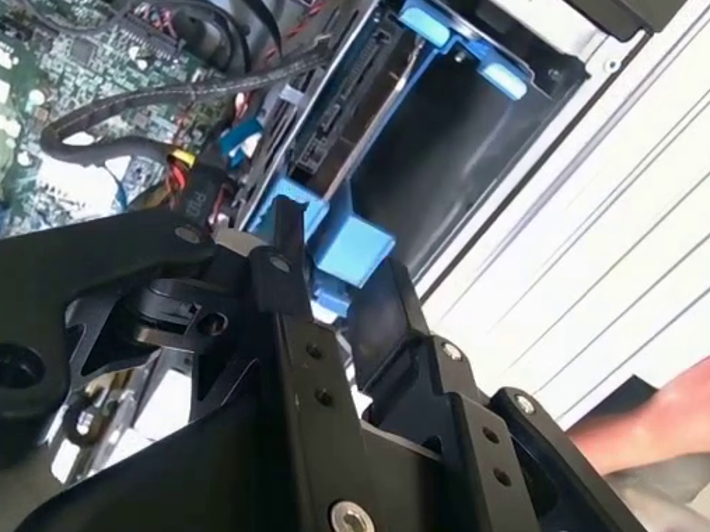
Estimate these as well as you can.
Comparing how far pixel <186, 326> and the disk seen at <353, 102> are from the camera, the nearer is pixel <186, 326>.
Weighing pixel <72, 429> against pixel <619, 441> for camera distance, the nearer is pixel <72, 429>.
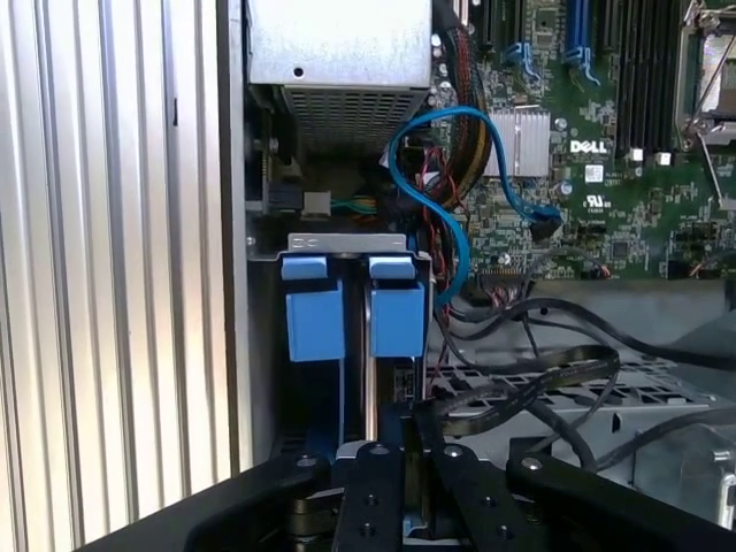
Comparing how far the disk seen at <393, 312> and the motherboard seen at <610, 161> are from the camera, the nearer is the disk.
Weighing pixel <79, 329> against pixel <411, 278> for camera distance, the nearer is pixel <411, 278>.
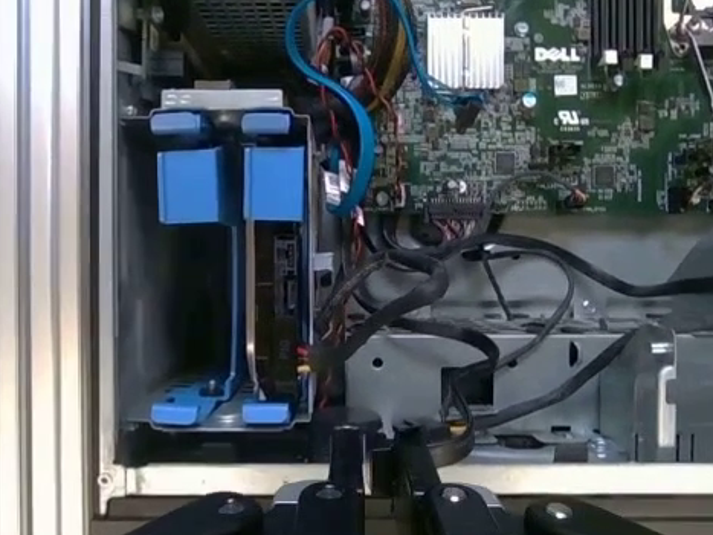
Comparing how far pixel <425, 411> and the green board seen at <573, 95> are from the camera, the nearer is pixel <425, 411>.
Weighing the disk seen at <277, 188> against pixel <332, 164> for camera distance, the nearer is the disk seen at <277, 188>.
